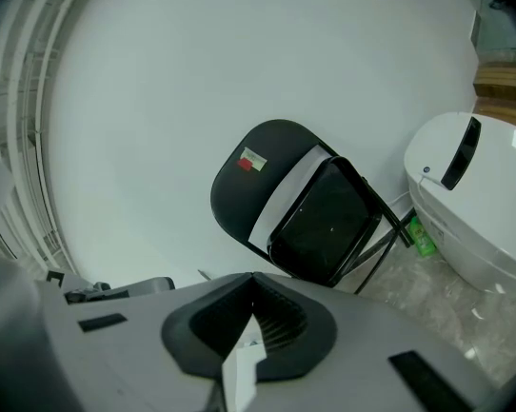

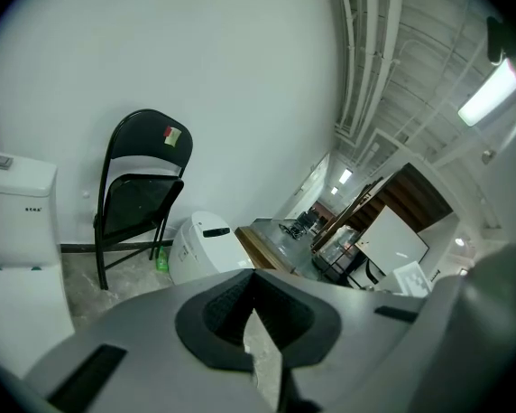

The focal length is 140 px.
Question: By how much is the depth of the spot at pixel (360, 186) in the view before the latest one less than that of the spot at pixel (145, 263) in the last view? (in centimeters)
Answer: 33.8 cm.

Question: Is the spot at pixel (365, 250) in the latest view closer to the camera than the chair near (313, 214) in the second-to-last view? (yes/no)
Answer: No.

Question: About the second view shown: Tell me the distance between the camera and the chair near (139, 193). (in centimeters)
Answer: 48.6 cm.

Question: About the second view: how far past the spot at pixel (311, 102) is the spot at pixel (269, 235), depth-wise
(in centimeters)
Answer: 132.1 cm.

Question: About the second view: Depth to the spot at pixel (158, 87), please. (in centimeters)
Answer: 37.3 cm.

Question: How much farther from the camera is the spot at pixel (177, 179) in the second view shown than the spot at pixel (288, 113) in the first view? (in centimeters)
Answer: 20.2 cm.

